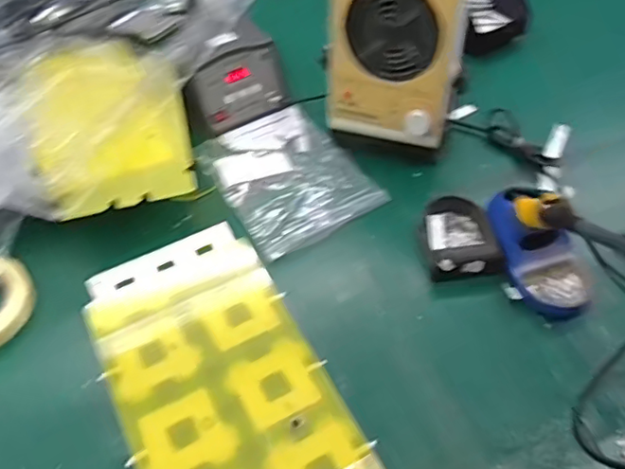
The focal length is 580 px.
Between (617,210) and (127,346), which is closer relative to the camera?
(127,346)

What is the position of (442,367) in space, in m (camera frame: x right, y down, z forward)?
(0.127, 0.129, 0.558)

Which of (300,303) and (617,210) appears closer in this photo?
(300,303)

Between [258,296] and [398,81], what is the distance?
329 mm

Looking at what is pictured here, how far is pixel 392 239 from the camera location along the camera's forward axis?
2.110 feet

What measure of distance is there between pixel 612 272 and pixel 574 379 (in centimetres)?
14.3

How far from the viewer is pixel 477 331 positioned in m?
0.572

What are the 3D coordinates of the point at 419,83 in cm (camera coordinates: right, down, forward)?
(12.2, -17.0, 64.5)

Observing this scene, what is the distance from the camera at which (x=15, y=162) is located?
663mm

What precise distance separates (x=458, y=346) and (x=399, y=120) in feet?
0.893

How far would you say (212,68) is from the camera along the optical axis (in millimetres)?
754

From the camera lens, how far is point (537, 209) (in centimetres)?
57.7

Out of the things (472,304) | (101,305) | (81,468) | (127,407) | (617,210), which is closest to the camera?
(127,407)

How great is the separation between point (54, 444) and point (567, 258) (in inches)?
21.42

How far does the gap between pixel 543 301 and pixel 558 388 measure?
92 millimetres

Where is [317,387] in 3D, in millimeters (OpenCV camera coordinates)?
(4, 107, 409)

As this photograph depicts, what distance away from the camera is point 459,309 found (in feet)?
1.930

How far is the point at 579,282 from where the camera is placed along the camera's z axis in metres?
0.598

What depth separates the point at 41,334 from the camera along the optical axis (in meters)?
0.635

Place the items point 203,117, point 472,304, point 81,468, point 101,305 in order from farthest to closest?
point 203,117 > point 472,304 > point 81,468 > point 101,305

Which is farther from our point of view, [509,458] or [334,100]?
[334,100]

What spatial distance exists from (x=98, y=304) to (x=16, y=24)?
0.549 m

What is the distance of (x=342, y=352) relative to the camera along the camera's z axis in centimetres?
58.5
